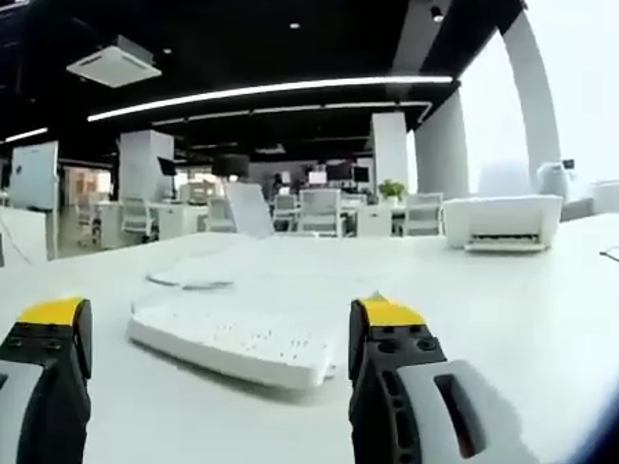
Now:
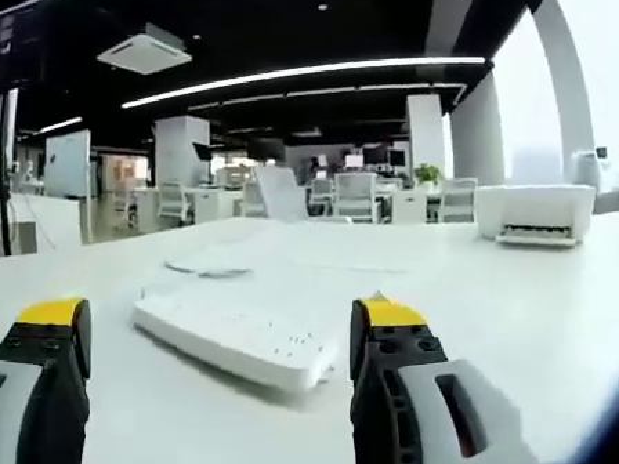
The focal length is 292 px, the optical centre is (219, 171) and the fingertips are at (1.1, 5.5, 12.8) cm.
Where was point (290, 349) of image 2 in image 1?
[294, 350]
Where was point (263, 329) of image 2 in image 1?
[264, 334]
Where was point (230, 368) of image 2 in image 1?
[230, 371]
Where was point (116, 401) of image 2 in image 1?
[114, 407]
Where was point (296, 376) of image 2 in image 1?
[305, 374]
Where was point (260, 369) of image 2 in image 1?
[263, 370]
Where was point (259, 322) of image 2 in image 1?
[255, 327]
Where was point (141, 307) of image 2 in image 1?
[137, 319]
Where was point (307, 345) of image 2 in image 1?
[310, 345]
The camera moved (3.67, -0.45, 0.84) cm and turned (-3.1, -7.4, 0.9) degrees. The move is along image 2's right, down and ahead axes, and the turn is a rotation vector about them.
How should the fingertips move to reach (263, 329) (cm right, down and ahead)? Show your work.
Same point in image 1: (264, 334)
Lens distortion: large, but it mostly cancels out here
Without the rotation = (264, 334) rotated by (3.1, 7.4, -0.9) degrees = (304, 317)
Shift in x = 304 - 263 = 41 px
Pixels from centre = 304 - 219 = 85 px
Depth = (focal length * move right - pixels from centre * move ahead) / shift = (292 * 3.67 - 85 * 0.84) / 41 = (1071.64 - 71.4) / 41 = 1000.24 / 41 = 24.4 cm
Right of the camera ~ 4.1 cm
Down from the camera ~ 14.9 cm
From the fingertips = (right, down, depth) - fingertips = (4.1, 14.9, 24.4) - (1.1, 5.5, 12.8) = (3.0, 9.4, 11.6) cm
Would closing now pinch that exact spot? no
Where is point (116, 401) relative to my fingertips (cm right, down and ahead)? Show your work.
Same point in image 1: (114, 407)
Lens distortion: too large to triangulate
Depth ~ 16.6 cm
Right of the camera ~ -8.1 cm
Down from the camera ~ 18.2 cm
From the fingertips = (right, down, depth) - fingertips = (-8.1, 18.2, 16.6) - (1.1, 5.5, 12.8) = (-9.2, 12.7, 3.8) cm
Would closing now pinch that exact spot? no
